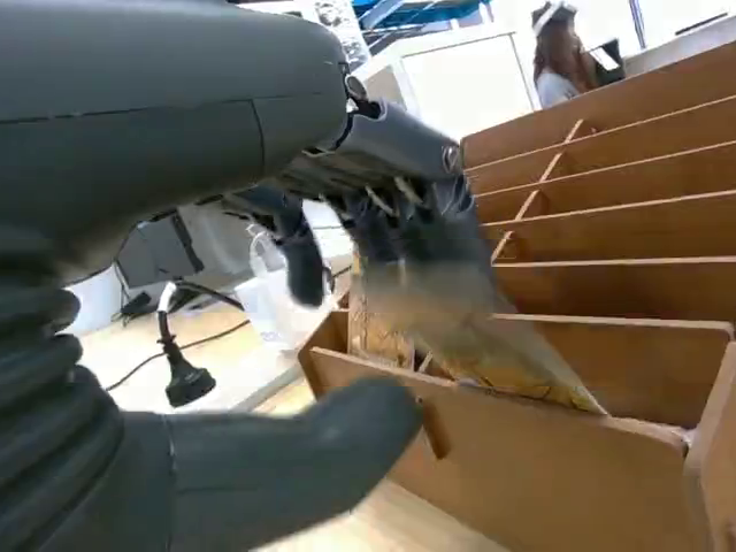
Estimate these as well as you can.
Q: Let me know the depth of the wooden card organizer seen at (x=662, y=230). No need to be exact. Use a full sentence.
A: The photo places the wooden card organizer seen at (x=662, y=230) at a depth of 16 centimeters.
Q: how far the spot at pixel (x=666, y=220) from the spot at pixel (x=720, y=116)
No need to be exact. Use a full sentence.
A: The straight-line distance between the spot at pixel (x=666, y=220) and the spot at pixel (x=720, y=116) is 6 centimeters.
